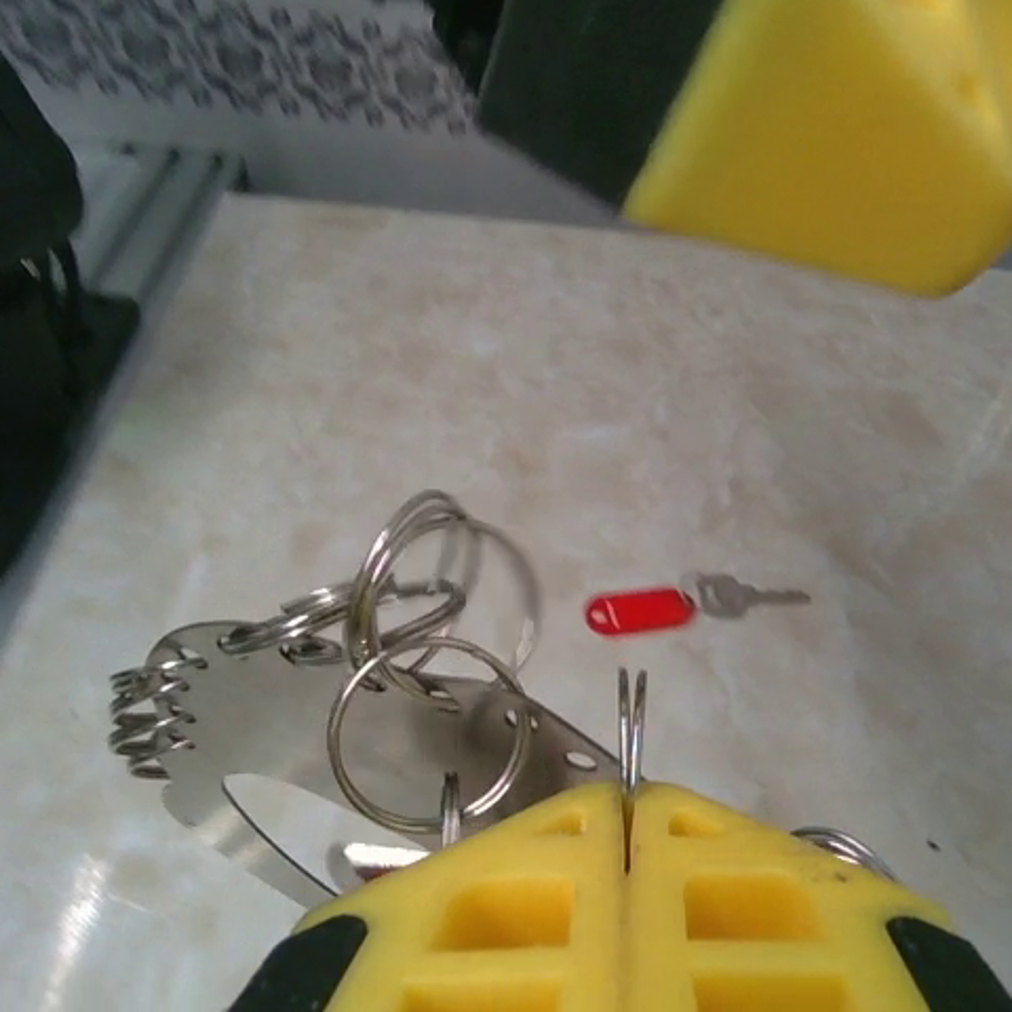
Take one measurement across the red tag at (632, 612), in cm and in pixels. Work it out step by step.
Actual size ≈ 4.8 cm
Edges: (587, 618), (694, 604)
Apparent size = √((694 − 587)² + (618 − 604)²) = 108 px
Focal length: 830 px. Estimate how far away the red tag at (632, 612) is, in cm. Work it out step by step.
Depth = focal length × actual size / apparent size = 830 × 4.8 / 108 = 36.9 cm
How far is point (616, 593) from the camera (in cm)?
36.4
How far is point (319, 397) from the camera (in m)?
0.43
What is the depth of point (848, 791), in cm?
31.5
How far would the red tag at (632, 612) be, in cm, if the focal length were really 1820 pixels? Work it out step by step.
Depth = focal length × actual size / apparent size = 1820 × 4.8 / 108 = 80.9 cm
